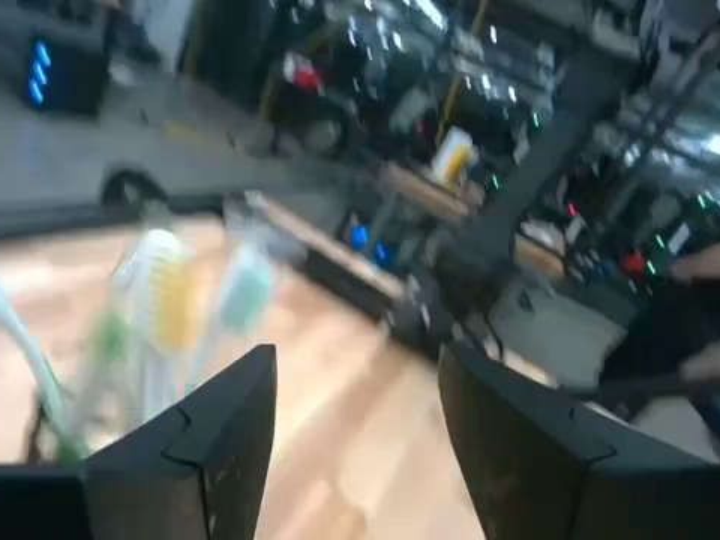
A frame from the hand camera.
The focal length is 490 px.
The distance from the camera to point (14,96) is 3.06m.
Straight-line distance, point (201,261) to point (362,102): 4.13m.
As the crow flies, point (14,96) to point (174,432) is 3.95m.
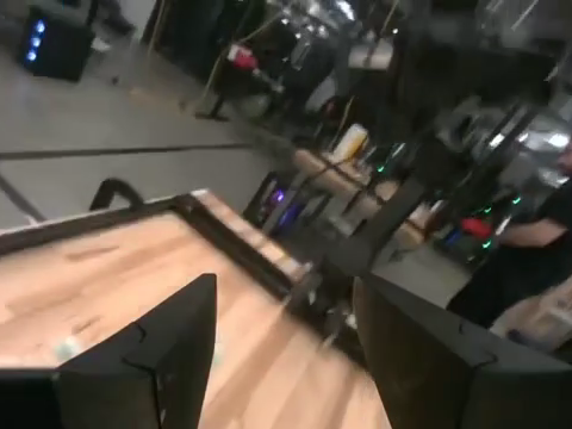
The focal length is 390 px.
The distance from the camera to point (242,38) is 4.59m.
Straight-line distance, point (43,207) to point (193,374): 2.15m.
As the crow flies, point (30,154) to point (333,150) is 1.81m.
